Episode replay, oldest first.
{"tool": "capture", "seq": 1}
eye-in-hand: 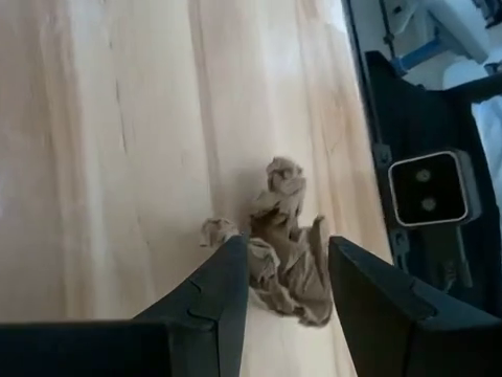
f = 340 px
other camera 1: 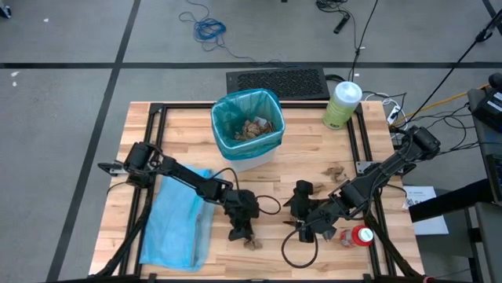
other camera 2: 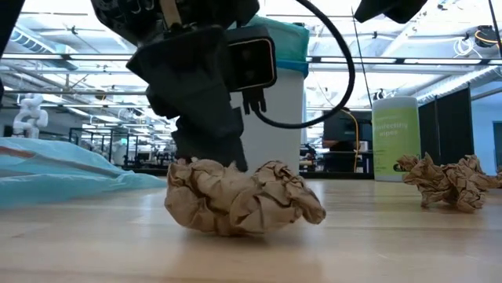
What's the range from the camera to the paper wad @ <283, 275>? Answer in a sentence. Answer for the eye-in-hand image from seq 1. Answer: The distance between the camera and the paper wad @ <283, 275> comes out to 130 mm.
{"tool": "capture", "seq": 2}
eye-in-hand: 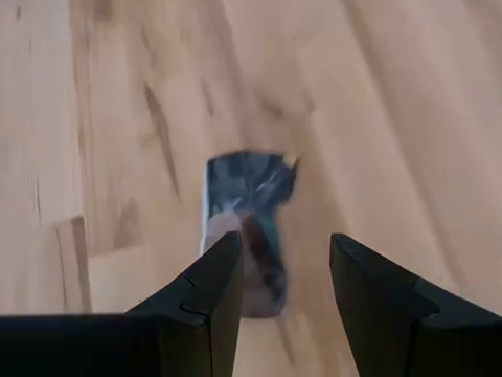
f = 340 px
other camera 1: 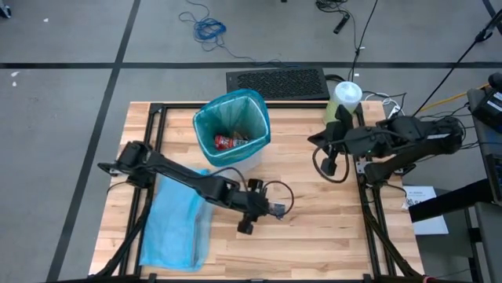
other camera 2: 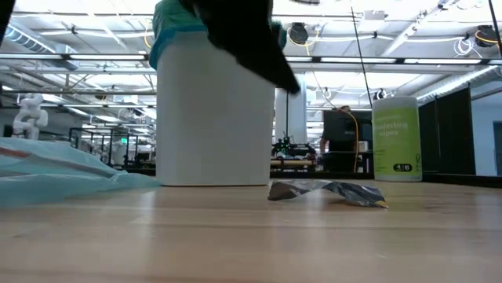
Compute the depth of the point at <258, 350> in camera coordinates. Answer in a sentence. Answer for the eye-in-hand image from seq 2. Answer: Seen from the camera, the point at <258, 350> lies at a depth of 197 mm.
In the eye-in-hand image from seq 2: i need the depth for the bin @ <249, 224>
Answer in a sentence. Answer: The bin @ <249, 224> appears at a camera distance of 221 mm.
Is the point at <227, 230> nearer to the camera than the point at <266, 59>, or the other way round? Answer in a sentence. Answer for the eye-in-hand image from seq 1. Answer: In the depth comparison of the point at <266, 59> and the point at <227, 230>, the closer one is the point at <227, 230>.
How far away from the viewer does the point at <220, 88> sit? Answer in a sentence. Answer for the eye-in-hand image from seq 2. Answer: From where the picture was taken, the point at <220, 88> is about 256 mm away.
